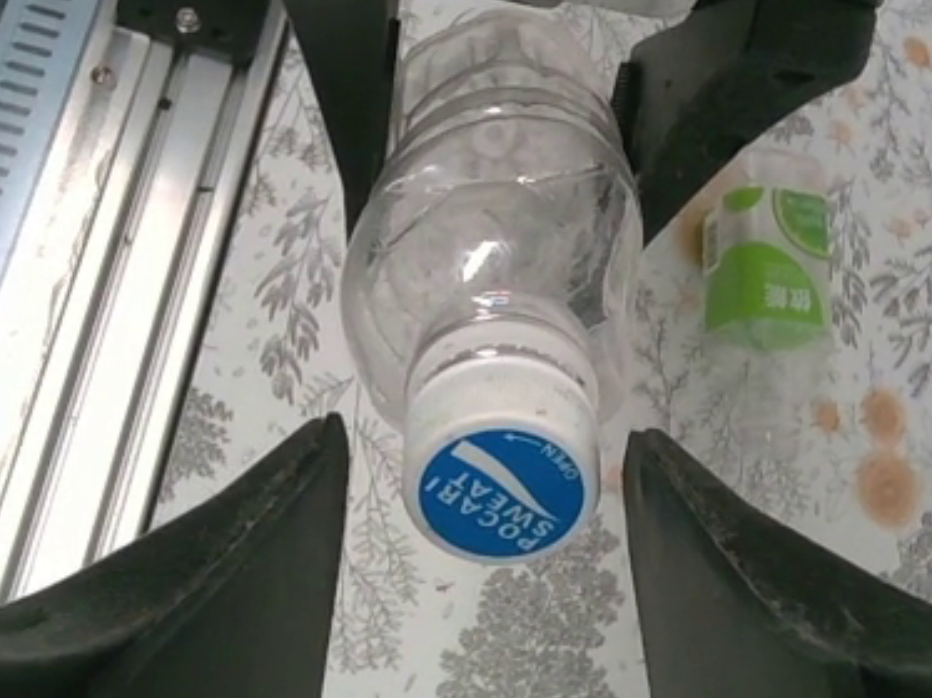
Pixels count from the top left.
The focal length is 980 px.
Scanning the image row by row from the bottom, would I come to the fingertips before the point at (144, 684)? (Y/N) N.
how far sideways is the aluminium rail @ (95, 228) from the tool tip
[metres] 0.190 m to the left.
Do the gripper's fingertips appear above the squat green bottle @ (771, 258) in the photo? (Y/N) N.
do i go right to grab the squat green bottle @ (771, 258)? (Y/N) Y.
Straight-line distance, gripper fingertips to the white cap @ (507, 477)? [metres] 0.009 m.
